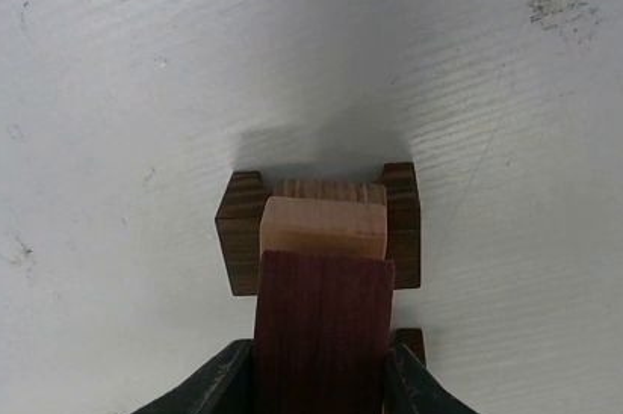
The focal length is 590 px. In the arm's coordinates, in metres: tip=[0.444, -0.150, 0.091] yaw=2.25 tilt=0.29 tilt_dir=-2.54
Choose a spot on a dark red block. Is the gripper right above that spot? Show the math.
Dark red block: pixel (322, 327)
Going straight down, the gripper lands at: (320, 354)
Error right in the image ~ 0.001 m
Error up in the image ~ 0.014 m
Image right, in the arm's axes = (cos(yaw), sin(yaw)) = (cos(2.25), sin(2.25)) = (-0.628, 0.778)
Image up, in the arm's axes = (-sin(yaw), cos(yaw)) = (-0.778, -0.628)
Move = error right * image right + error up * image up = 0.001 * (-0.628, 0.778) + 0.014 * (-0.778, -0.628) = (-0.012, -0.008) m
New position = tip + move = (0.444, -0.150) + (-0.012, -0.008) = (0.432, -0.158) m
Length of the move = sqrt((-0.012)**2 + (-0.008)**2) = 0.014 m
Lined up (within 0.02 m)? 0.014 < 0.02, so yes
